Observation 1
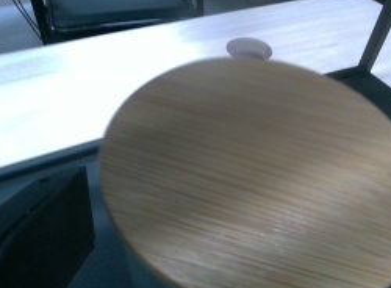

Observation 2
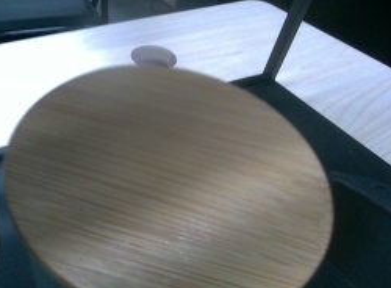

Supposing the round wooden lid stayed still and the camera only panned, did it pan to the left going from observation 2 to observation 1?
yes

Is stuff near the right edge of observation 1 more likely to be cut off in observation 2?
no

